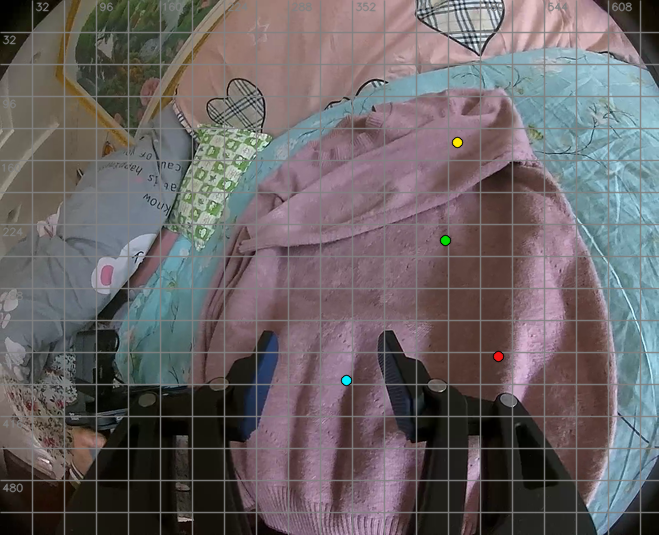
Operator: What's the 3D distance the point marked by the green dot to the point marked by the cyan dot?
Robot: Around 14.8 cm, point to point.
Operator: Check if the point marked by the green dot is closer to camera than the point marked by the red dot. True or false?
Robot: False.
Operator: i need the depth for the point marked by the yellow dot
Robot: It's about 24.1 cm away.
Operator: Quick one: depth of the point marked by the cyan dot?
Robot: I'd estimate 18.7 cm.
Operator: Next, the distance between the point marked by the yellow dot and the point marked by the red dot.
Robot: That's roughly 24.1 cm.
